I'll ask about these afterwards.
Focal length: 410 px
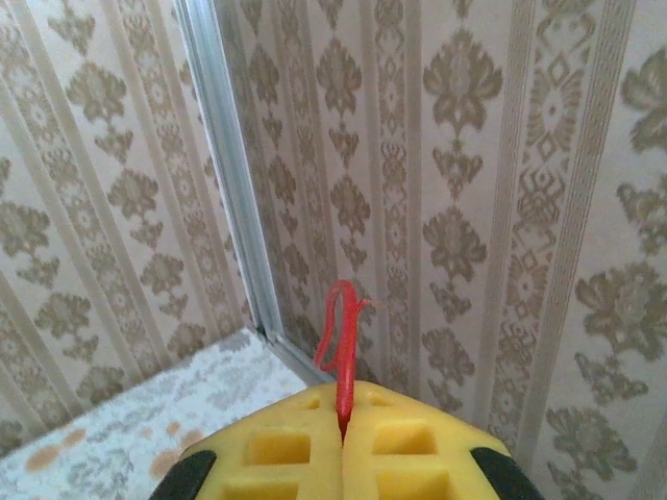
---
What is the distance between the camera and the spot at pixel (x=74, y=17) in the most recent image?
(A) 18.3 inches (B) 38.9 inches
A
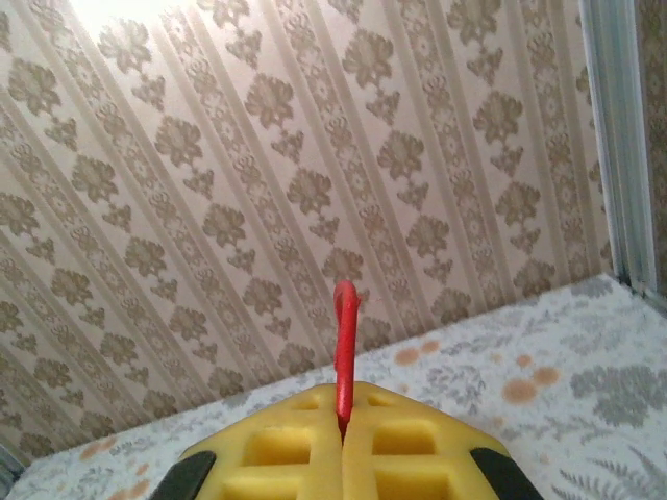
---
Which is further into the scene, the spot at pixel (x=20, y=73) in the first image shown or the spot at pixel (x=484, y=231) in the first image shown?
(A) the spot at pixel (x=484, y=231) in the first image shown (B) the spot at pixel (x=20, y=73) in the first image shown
B
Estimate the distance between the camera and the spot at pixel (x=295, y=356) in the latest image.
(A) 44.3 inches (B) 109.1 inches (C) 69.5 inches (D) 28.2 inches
D
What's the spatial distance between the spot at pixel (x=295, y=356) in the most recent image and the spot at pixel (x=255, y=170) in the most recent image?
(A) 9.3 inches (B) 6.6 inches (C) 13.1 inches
C
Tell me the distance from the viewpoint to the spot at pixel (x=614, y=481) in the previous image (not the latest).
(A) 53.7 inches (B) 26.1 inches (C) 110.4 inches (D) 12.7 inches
D
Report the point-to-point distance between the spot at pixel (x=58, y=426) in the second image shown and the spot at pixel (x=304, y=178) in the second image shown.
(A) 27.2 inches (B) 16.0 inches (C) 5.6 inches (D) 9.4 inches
A
